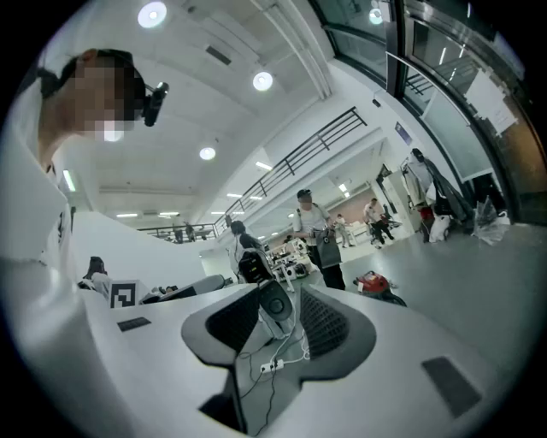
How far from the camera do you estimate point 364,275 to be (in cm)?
112.6

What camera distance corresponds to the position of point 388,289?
905mm
